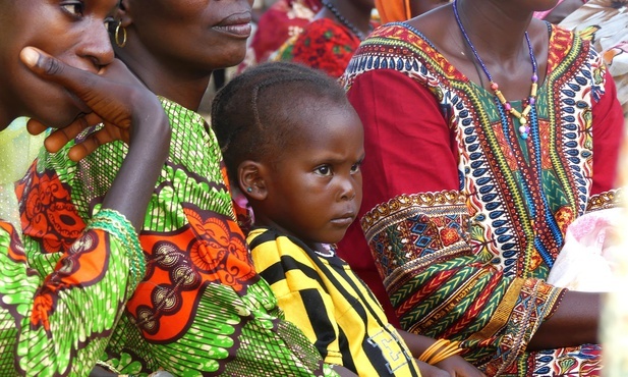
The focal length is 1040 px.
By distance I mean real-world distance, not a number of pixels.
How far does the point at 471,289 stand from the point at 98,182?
1.16 metres

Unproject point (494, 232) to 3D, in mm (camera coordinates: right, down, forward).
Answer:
(548, 135, 3176)

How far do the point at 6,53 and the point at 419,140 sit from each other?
1.38 meters

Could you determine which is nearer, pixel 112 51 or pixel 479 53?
pixel 112 51

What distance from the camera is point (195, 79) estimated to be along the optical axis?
2.72 meters

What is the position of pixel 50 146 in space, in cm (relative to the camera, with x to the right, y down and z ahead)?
(-56, -9, 223)

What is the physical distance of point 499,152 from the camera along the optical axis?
10.5 feet

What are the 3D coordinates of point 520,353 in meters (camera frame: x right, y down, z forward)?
(0.59, 0.47, 2.99)

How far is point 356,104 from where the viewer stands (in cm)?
320

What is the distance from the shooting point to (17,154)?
2283 mm

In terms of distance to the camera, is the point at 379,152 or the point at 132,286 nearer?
the point at 132,286

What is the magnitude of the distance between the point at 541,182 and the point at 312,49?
121 inches

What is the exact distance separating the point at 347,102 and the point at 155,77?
1.86ft

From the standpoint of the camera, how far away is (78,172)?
238cm

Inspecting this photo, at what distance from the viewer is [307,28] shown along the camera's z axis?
626 centimetres

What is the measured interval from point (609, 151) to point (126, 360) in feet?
6.17

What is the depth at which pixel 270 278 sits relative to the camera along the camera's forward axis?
2572mm

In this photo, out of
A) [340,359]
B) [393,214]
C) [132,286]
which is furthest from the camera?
[393,214]

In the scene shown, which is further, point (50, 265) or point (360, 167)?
point (360, 167)

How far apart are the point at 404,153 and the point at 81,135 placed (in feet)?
3.35

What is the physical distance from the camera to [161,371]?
2227 millimetres

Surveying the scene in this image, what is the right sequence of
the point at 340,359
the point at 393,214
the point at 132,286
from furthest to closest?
the point at 393,214, the point at 340,359, the point at 132,286

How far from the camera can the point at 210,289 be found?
224 cm
